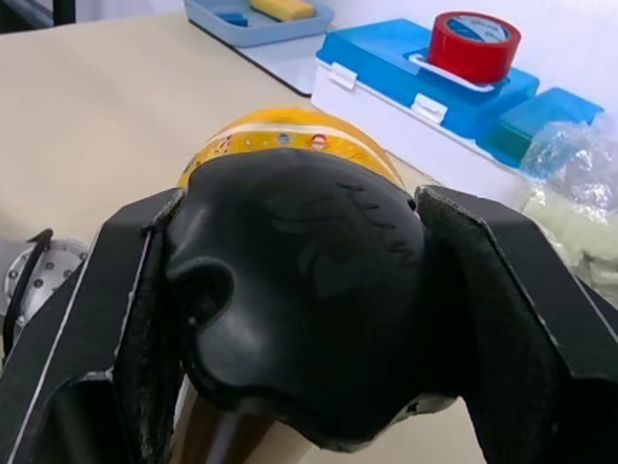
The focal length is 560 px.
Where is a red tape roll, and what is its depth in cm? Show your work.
Position in the image: (472, 46)
Edge pixels: (433, 31), (511, 60)
Size in pixels = sqrt((511 - 433)^2 + (60 - 31)^2) = 83 px
Actual size: about 9.0 cm
Distance from the camera = focal length * actual size / size in pixels = 560 * 9.0 / 83 = 60.7 cm
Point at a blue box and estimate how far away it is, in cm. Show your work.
Position in the image: (207, 4)
Edge pixels: (192, 21), (327, 6)
Size in pixels = sqrt((327 - 192)^2 + (21 - 6)^2) = 136 px
Actual size: about 22.4 cm
Distance from the camera = focal length * actual size / size in pixels = 560 * 22.4 / 136 = 92.2 cm
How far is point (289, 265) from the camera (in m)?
0.071
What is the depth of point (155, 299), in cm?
7.1
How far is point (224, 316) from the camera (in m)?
0.070
